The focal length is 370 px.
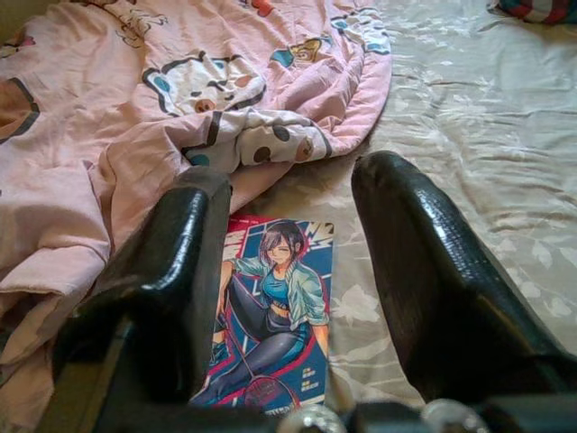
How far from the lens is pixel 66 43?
613mm

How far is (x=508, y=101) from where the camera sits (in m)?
0.619

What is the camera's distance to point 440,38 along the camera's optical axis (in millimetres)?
759

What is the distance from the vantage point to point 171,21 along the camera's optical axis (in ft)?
2.265

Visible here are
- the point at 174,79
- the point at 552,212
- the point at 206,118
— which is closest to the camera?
the point at 206,118

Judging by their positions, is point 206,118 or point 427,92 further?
point 427,92

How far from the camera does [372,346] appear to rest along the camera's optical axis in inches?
13.07

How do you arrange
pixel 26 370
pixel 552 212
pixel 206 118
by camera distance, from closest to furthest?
pixel 26 370
pixel 206 118
pixel 552 212

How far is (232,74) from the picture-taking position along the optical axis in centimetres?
58.0

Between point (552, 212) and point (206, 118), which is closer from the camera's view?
point (206, 118)

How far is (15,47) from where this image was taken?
59.3cm

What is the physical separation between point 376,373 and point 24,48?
2.313ft

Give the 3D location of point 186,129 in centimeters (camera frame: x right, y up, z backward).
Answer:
(-9.6, 8.0, -34.9)

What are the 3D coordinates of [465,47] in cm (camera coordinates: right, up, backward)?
(37.3, 33.9, -73.8)

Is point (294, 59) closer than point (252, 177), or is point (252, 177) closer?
point (252, 177)

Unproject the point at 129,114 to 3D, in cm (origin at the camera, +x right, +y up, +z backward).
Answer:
(-21.5, 13.4, -49.5)

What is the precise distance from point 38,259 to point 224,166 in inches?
7.47

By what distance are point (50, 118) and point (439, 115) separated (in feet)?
1.890

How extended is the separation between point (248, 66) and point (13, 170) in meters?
0.365

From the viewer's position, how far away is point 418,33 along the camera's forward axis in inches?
30.18

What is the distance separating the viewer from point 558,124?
57.9 centimetres

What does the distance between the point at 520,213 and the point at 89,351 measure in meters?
0.510

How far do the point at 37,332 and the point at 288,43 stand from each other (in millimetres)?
597
